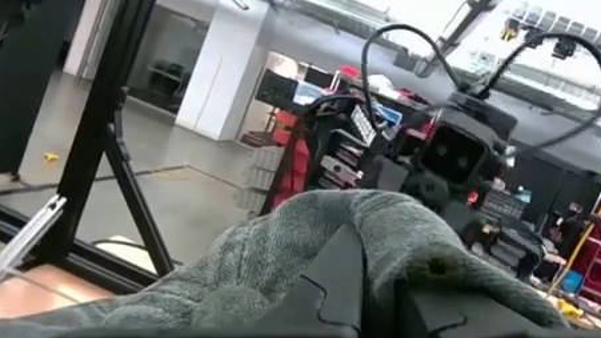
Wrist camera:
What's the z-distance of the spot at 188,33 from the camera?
Looks like 221.0 inches.
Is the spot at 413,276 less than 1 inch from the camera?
No
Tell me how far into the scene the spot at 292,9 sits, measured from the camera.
That's 214.9 inches.
